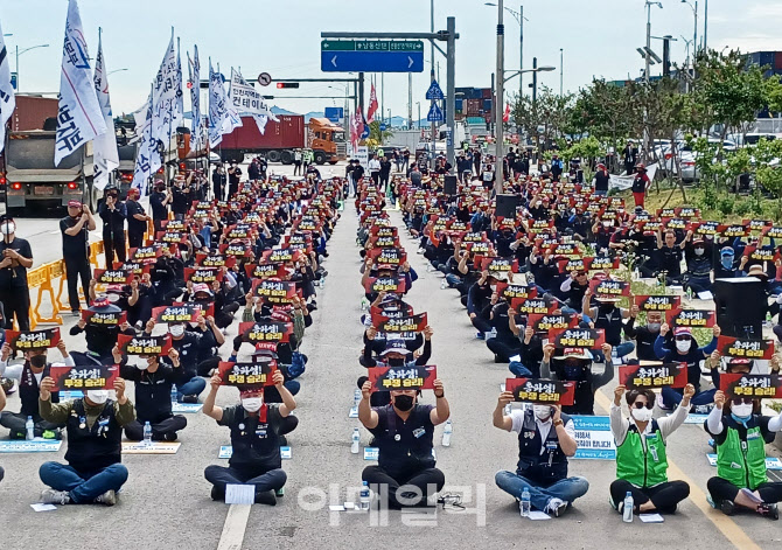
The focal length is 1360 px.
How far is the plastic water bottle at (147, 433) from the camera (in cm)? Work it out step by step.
Endpoints: (147, 421), (146, 446)
Real size ≈ 26.2 cm
Apparent size = √((147 − 146)² + (446 − 421)²) = 25 px
Depth = focal length × real size ÷ apparent size = 1360 × 26.2 ÷ 25 = 1425.3 cm
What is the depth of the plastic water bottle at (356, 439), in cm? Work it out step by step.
Endpoints: (355, 427), (355, 454)
Real size ≈ 27.1 cm
Apparent size = 454 − 427 = 27 px
Depth = focal length × real size ÷ apparent size = 1360 × 27.1 ÷ 27 = 1365.0 cm
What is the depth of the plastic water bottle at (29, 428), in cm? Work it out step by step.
Endpoints: (29, 416), (30, 440)
Real size ≈ 25.1 cm
Apparent size = √((30 − 29)² + (440 − 416)²) = 24 px
Depth = focal length × real size ÷ apparent size = 1360 × 25.1 ÷ 24 = 1422.3 cm
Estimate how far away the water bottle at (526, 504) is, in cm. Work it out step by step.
Endpoints: (525, 487), (525, 517)
Real size ≈ 25.2 cm
Apparent size = 517 − 487 = 30 px
Depth = focal length × real size ÷ apparent size = 1360 × 25.2 ÷ 30 = 1142.4 cm
